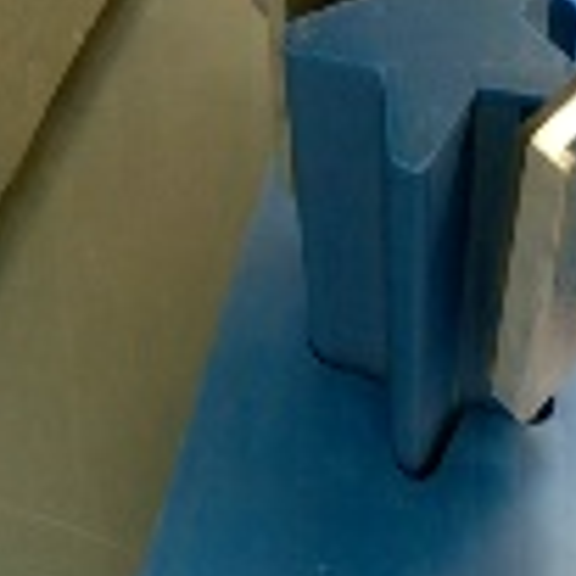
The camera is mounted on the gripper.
Depth comparison between point column 137, row 109 and point column 539, row 433: which is farther?
Point column 137, row 109.
Depth comparison between point column 192, row 120 and point column 506, row 260: which is farther?
Point column 192, row 120.
Depth comparison between point column 226, row 517 and point column 25, row 114: which is farther?
Point column 25, row 114.
Does point column 550, row 550 fall at a range of less than 100 millimeters from the camera? (Y/N)
N.
Measure the straight-line distance from point column 226, row 517 to point column 539, row 433.
56 millimeters.
Checking: how far is point column 25, row 114 from point column 192, row 120?
47 millimeters.
